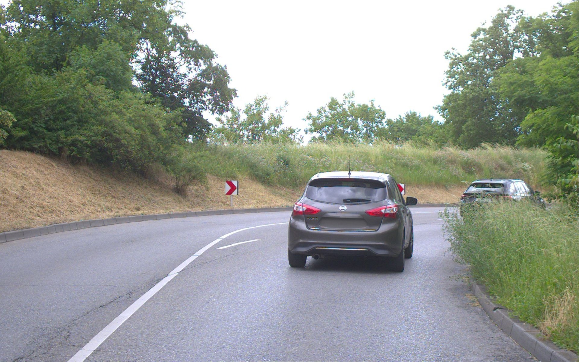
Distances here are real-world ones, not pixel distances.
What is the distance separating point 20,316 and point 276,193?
33.2 m

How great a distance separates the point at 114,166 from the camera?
3516cm

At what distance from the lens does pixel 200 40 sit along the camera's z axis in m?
44.8

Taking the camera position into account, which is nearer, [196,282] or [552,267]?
[552,267]

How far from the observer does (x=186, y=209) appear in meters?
31.9

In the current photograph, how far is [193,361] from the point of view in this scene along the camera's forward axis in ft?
26.6

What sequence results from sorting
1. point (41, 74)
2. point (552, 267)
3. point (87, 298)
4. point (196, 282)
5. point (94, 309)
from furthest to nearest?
point (41, 74)
point (196, 282)
point (87, 298)
point (94, 309)
point (552, 267)

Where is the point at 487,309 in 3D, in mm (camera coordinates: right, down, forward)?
(2259, 1488, 11678)

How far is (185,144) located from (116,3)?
6.30m

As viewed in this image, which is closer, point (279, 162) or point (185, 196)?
point (185, 196)

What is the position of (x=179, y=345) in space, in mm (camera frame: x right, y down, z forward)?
(-918, 1423, 8796)

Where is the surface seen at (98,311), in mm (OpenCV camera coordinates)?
(-1971, 1387, 10751)

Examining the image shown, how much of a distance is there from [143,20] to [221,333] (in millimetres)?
32049

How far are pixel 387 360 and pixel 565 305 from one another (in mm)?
1697

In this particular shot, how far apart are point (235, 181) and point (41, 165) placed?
8.98 meters

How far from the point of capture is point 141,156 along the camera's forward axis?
34.9 m

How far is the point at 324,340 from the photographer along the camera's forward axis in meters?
9.33

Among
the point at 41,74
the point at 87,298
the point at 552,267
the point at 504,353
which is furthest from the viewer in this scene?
the point at 41,74

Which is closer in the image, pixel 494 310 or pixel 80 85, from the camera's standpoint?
pixel 494 310

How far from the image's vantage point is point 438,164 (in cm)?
5675

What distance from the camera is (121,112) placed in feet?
111

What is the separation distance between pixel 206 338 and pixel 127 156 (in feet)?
79.8

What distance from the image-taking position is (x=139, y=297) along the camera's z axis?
11.8 meters
